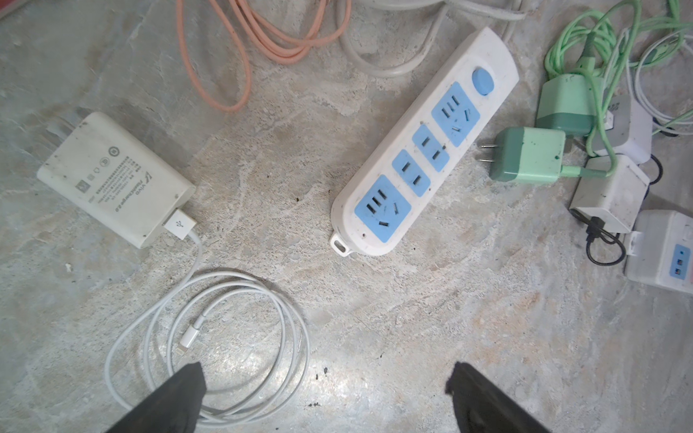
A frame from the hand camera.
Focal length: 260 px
Let me know the depth of point (212, 290). No need to be exact.

About 17 centimeters

From the viewpoint of this shot, is the larger white charger near (114, 179) under 20 centimeters away?

Yep

How far off is point (344, 129) from whoever took this picture? No need to be exact.

About 20 centimeters

Please report the distance between the lens and point (452, 163). No need to be exact.

About 21 centimeters

Next: depth of point (364, 425) minus depth of point (19, 237). No need to be exact.

About 8 centimeters

Next, the distance between the larger white charger near (114, 179) and point (344, 129). No need to be exact.

About 15 centimeters

Report the depth value at point (218, 394). No need to be exact.

About 18 centimeters

